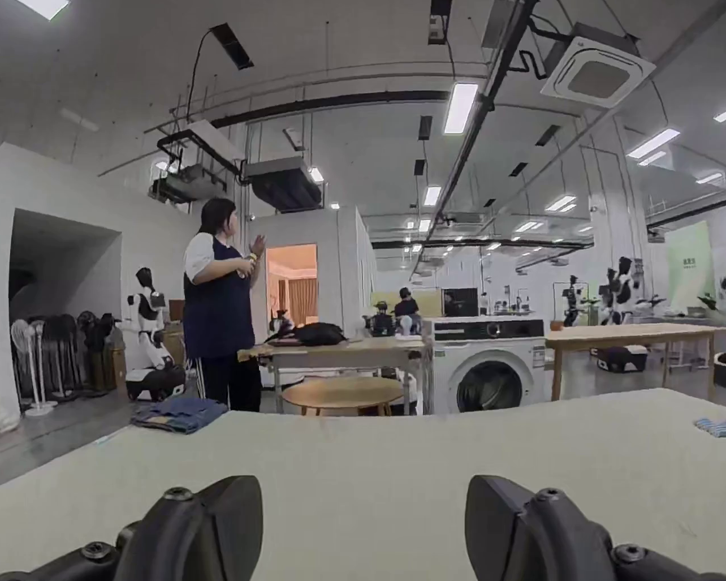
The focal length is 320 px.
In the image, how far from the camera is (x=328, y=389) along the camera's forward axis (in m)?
1.902

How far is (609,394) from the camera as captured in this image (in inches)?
37.01

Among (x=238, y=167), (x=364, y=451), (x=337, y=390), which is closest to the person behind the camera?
(x=364, y=451)

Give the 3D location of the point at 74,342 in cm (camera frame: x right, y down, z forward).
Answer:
(-404.8, 56.5, 327.9)

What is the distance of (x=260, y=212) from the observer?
686.4 centimetres

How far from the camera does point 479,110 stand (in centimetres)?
390.6

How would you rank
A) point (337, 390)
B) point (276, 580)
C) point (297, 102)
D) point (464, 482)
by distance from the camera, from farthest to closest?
point (297, 102)
point (337, 390)
point (464, 482)
point (276, 580)

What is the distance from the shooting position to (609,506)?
0.339 meters

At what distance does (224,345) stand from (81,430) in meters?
2.037

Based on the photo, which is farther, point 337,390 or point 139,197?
point 139,197

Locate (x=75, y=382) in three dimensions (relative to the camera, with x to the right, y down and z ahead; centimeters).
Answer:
(-420.2, 116.1, 331.4)

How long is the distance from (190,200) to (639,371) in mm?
8185

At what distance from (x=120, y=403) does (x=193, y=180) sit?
3.890 m

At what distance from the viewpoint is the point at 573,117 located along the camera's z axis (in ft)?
18.797

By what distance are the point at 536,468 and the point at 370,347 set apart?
110.7 cm

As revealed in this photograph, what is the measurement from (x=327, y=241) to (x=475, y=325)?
17.741 ft

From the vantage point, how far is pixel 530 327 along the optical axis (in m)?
1.445

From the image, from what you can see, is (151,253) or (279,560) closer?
(279,560)

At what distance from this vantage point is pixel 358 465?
61.5 centimetres

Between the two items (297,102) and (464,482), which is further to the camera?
(297,102)

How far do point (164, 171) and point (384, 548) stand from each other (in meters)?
6.527

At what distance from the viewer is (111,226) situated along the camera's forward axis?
382.3 cm

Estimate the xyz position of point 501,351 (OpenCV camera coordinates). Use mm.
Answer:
(671, 277, 1440)
